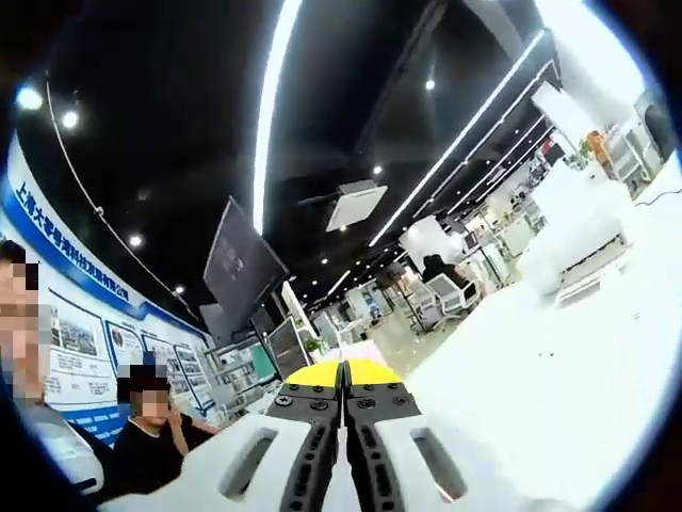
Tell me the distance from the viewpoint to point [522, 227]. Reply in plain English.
It's roughly 3.93 m from the lens.
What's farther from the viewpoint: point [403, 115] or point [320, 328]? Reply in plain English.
Probably point [320, 328].
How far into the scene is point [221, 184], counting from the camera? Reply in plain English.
Approximately 2.21 m.
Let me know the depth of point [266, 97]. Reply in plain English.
About 1.24 m from the camera.
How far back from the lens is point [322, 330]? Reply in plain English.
Estimated at 3.97 m.
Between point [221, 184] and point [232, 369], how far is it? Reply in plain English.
approx 3.91 m
